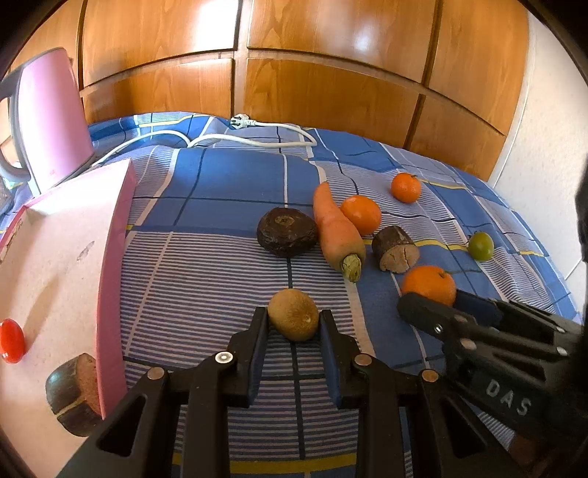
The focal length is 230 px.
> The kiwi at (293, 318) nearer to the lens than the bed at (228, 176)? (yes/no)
yes
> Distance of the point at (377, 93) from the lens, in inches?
13.8 inches
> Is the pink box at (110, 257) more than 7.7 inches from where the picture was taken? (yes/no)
no
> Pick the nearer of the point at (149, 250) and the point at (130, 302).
the point at (130, 302)
